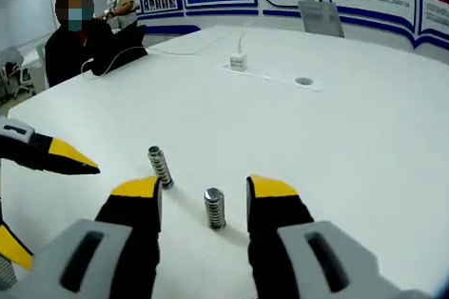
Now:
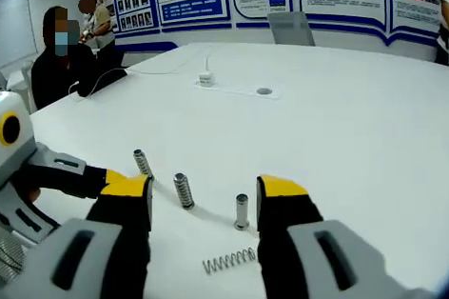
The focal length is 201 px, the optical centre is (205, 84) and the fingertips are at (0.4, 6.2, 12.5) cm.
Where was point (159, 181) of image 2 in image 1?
[175, 184]
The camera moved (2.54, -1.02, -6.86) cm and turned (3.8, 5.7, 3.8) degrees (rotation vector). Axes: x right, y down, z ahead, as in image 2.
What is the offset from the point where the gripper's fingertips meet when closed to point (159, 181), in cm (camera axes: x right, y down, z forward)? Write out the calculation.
Same point in image 1: (175, 184)
Lens distortion: too large to triangulate
Depth ≈ 26.8 cm
Right of the camera ≈ -6.8 cm
Down from the camera ≈ 14.5 cm
Offset = (right, down, depth) − fingertips = (-6.8, 14.5, 26.8) − (0.4, 6.2, 12.5) = (-7.2, 8.3, 14.3) cm
Between the fingers? no
